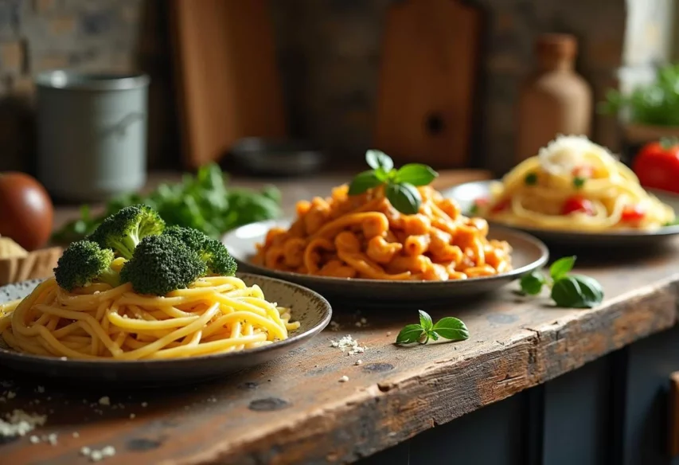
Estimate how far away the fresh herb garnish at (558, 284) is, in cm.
176.6
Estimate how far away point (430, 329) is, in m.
1.495
